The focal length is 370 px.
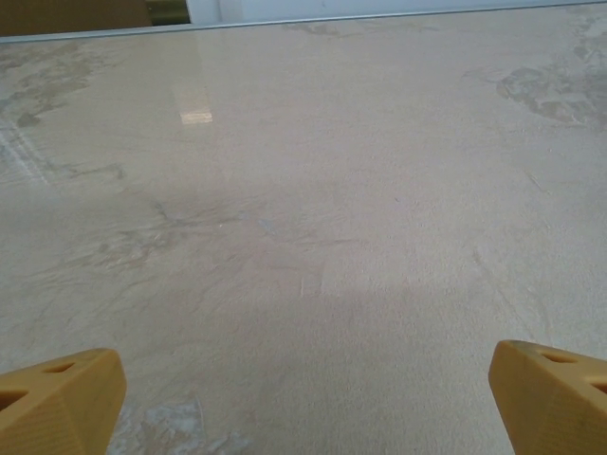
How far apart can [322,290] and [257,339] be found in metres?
0.039

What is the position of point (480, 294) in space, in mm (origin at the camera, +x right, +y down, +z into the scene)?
(88, 34, 178)

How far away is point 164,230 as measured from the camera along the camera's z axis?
0.205 m

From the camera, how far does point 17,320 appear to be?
0.566 ft

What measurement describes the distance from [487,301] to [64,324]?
20.0 centimetres

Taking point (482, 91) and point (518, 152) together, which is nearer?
point (518, 152)

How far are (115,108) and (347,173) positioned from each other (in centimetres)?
18.7

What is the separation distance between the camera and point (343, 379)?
0.154 meters

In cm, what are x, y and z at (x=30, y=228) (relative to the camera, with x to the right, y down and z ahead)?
(-15.3, 0.2, 20.8)

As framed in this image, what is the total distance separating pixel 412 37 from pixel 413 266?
0.850 ft

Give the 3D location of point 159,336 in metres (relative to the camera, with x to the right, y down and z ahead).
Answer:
(-0.064, 0.050, 0.167)

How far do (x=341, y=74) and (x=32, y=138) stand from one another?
0.238 meters

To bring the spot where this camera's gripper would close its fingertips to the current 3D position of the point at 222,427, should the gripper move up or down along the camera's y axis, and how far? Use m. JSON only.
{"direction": "down", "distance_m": 0.045}

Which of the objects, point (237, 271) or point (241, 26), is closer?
point (237, 271)

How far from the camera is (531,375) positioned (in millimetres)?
78

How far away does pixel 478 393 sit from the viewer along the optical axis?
0.150 metres

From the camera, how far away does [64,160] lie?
0.800ft

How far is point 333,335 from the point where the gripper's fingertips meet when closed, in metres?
0.076

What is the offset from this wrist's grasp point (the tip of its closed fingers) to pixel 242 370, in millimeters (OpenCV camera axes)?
(-25, 28, 63)

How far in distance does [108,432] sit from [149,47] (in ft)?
1.139

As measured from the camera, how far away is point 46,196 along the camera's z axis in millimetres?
223

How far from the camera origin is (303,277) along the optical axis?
0.186m

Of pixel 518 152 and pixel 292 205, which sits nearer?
pixel 292 205

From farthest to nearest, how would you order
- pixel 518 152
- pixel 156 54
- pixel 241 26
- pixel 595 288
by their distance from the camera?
pixel 241 26, pixel 156 54, pixel 518 152, pixel 595 288

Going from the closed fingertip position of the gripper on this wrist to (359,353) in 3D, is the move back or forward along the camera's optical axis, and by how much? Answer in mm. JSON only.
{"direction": "forward", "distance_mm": 67}

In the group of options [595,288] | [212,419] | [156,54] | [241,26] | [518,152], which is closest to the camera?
[212,419]

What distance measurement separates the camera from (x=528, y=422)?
8.0cm
